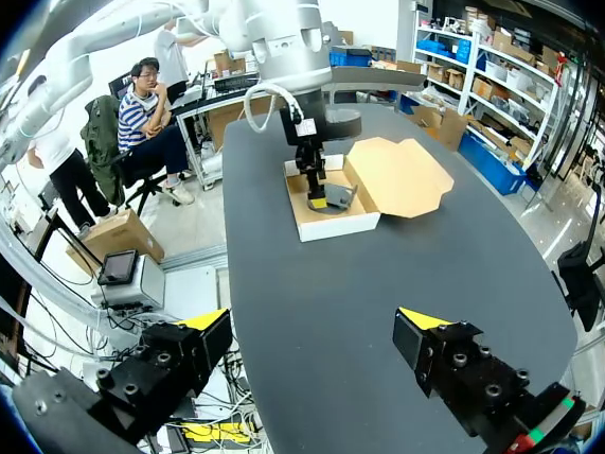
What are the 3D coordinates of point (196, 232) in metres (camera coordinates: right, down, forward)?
(-0.726, 0.034, 1.407)

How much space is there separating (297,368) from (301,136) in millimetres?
324

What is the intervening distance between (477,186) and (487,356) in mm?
636

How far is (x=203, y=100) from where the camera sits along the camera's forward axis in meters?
1.188

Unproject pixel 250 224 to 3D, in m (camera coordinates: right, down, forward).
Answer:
(-0.100, -0.006, 0.420)

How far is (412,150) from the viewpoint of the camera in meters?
0.454

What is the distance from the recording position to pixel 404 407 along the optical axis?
0.645ft

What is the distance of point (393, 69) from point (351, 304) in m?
2.540

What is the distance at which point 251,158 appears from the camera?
1.901 feet

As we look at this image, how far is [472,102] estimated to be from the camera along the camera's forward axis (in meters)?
1.981

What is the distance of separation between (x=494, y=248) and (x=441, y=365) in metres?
0.466

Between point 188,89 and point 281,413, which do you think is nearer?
point 281,413

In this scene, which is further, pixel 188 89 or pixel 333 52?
pixel 333 52

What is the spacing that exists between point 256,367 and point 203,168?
5.457 ft

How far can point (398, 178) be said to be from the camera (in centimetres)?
41.3

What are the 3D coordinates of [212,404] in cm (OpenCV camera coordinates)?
(-40.5, 75.5, 67.6)

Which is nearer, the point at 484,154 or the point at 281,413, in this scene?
the point at 281,413

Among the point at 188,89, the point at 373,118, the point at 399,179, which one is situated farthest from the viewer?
the point at 188,89

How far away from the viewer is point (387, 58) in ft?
8.253

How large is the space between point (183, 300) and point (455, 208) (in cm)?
120.8

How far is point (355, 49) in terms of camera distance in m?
1.699

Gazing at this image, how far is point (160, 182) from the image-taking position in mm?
1634

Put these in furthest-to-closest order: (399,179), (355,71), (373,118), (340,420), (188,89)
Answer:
1. (355,71)
2. (188,89)
3. (373,118)
4. (399,179)
5. (340,420)
